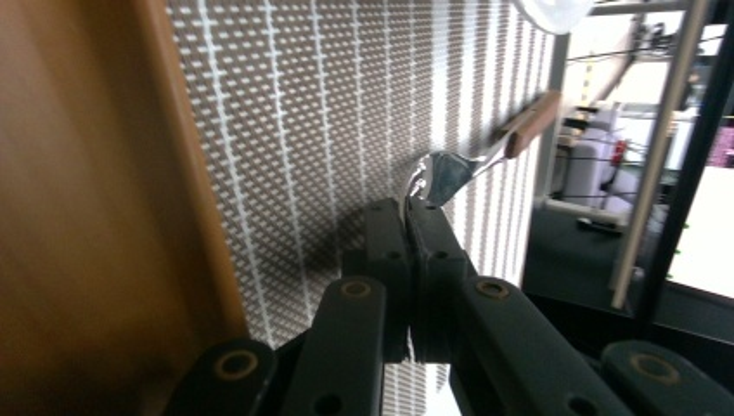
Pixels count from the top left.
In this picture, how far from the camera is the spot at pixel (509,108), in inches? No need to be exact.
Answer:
7 inches
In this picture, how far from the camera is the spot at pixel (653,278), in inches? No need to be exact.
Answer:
39 inches
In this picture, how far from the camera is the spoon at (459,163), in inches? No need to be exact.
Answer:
5 inches
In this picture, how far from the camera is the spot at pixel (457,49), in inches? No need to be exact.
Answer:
5 inches
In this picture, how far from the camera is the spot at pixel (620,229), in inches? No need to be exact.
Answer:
65 inches
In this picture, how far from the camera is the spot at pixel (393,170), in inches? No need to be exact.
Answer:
4 inches
